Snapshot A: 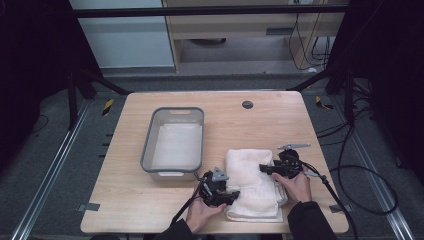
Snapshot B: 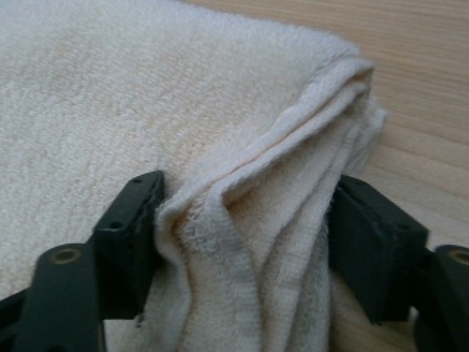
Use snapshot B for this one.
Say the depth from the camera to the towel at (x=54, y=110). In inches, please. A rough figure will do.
3 inches.

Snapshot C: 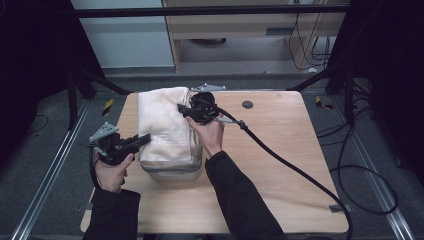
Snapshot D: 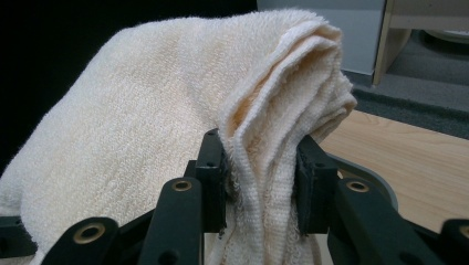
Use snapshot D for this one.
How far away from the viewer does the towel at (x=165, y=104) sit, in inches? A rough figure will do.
5 inches.

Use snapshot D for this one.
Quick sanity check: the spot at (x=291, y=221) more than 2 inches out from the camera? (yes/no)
Yes.

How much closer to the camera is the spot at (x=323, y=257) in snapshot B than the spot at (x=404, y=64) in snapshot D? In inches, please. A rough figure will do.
50 inches.

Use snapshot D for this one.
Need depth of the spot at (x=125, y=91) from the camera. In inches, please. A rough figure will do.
5 inches.

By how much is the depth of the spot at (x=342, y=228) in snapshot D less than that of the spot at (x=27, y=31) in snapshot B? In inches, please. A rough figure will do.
1 inch.

